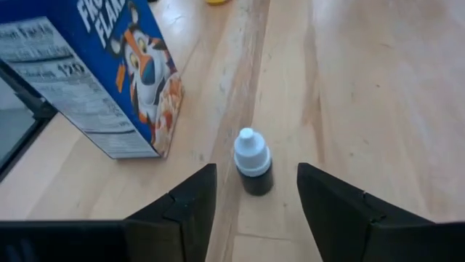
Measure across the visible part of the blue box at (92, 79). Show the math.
True span ~ 9.9 cm
Edges: (22, 79), (180, 79)
Span in pixels = 180 - 22 = 158 px
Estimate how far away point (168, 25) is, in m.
0.284
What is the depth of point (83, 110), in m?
0.120
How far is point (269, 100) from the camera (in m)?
0.178
